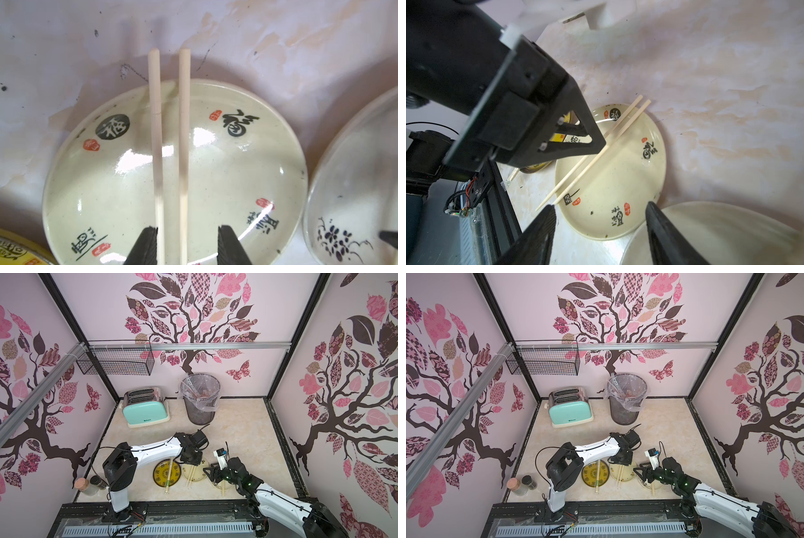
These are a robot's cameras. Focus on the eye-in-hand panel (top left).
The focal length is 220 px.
The TCP must translate sideways to align with the cream plate at column 225, row 183, by 2.7 centimeters right.
To reach the white plate at column 351, row 200, the hand has to go right.
Depth-wise, along the approach, the white plate at column 351, row 200 lies in front of the fingers by 5.9 centimeters.
In the pointing direction, the distance still to close between the jaws and the cream plate at column 225, row 183 is 4.7 centimeters.
